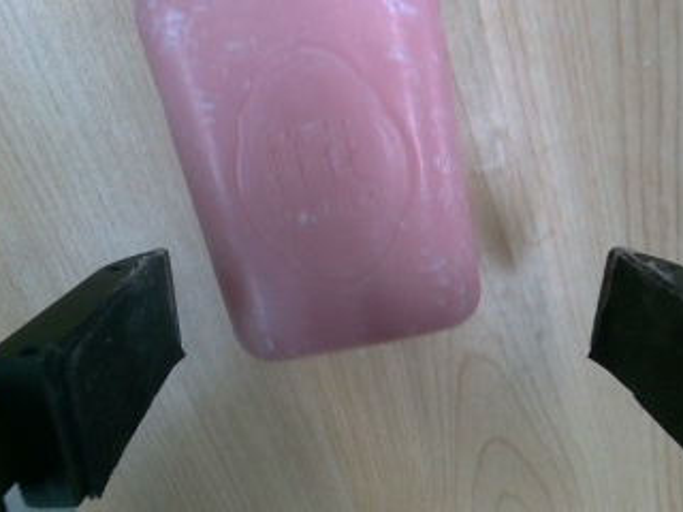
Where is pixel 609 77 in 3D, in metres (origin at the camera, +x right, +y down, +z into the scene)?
(0.060, -0.040, 0.101)

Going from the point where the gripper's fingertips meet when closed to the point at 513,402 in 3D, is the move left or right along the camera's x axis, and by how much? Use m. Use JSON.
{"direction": "right", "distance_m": 0.033}

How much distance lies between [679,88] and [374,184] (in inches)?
3.07

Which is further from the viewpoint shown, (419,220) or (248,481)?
(248,481)

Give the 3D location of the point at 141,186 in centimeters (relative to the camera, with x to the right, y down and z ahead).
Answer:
(-4.7, -1.7, 11.2)

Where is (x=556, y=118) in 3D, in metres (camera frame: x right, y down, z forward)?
(0.049, -0.031, 0.103)

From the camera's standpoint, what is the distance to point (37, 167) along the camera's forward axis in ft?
0.37

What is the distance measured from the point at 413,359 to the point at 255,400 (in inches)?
1.71

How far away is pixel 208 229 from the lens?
8.5cm

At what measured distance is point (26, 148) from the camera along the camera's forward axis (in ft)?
0.36

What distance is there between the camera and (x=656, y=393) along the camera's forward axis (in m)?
0.07

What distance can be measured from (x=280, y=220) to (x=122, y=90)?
0.185ft

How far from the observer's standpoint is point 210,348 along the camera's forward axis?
0.401 feet

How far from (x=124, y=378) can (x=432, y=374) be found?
0.08 metres

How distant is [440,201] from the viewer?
0.08m

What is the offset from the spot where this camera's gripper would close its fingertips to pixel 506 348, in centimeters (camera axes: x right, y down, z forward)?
(2.9, 1.8, 0.6)

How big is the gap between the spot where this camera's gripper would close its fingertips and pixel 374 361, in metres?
0.02

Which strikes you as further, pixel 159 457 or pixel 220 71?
pixel 159 457

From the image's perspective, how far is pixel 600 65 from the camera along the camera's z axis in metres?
0.10

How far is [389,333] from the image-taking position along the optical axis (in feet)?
0.29

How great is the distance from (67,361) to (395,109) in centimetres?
5.9

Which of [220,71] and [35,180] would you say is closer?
[220,71]

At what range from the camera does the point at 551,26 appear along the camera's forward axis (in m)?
0.10

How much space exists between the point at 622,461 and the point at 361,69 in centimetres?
12.7

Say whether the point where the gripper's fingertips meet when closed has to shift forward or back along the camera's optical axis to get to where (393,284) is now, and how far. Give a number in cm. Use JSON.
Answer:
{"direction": "back", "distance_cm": 2.8}
